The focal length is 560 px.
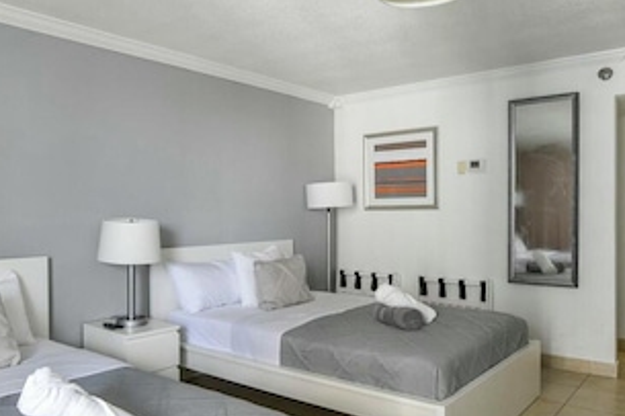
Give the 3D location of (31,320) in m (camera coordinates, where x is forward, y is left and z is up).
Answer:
(3.12, 1.68, -0.67)

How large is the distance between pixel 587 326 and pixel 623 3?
2.52 meters

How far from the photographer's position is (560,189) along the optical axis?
15.9 feet

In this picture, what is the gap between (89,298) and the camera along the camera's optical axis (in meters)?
3.53

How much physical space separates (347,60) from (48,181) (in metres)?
2.52

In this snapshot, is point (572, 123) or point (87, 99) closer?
point (87, 99)

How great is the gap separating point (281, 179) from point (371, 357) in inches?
101

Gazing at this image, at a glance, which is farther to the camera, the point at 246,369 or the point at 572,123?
the point at 572,123

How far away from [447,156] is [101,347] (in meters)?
3.50

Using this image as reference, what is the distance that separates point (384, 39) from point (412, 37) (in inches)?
7.6

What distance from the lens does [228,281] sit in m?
4.16

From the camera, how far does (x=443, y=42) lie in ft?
13.6

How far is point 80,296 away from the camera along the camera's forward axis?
3482 mm

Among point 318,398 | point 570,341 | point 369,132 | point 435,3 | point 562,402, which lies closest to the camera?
point 435,3

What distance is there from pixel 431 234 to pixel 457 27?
2214 millimetres

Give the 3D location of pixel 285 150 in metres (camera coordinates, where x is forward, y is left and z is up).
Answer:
(5.36, 0.29, 0.56)

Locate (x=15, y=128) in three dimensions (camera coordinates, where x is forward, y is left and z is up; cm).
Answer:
(308, 178, 48)

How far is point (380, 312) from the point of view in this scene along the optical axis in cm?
366

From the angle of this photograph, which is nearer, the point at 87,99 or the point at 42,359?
the point at 42,359

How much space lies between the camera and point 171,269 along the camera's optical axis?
3.92 m

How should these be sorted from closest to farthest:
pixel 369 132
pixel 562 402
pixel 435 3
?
1. pixel 435 3
2. pixel 562 402
3. pixel 369 132

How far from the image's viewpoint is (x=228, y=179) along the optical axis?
4687mm

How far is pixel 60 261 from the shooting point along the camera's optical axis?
3.35 m
